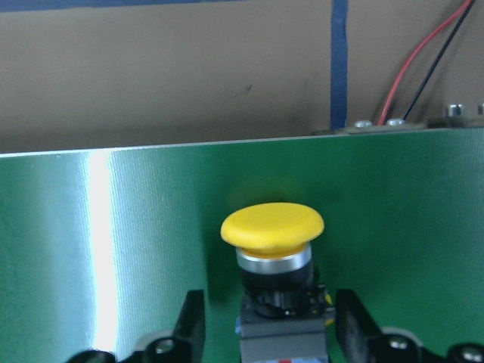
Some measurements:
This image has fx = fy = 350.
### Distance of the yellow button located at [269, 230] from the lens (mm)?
Estimated at 137 millimetres.

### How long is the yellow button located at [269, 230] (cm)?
Around 4 centimetres long.

